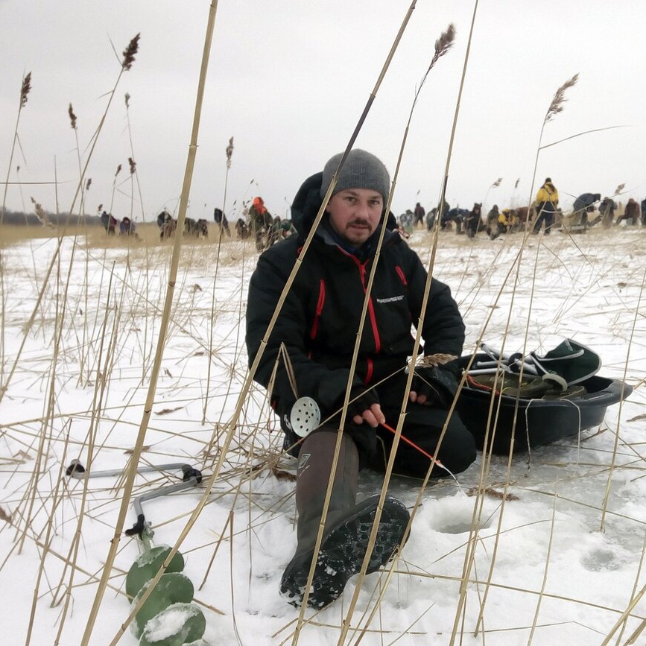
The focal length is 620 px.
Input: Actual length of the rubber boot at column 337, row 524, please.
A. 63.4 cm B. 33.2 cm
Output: B.
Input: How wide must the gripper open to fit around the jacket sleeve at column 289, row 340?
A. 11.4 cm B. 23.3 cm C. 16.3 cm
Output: C.
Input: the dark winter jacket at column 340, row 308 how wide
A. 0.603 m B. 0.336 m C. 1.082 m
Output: A.
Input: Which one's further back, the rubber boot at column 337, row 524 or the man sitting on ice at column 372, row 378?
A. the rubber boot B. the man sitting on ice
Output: B.
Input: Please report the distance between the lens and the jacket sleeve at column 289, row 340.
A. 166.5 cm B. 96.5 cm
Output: A.
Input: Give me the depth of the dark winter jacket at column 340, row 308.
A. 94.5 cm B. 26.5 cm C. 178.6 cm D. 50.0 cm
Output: C.
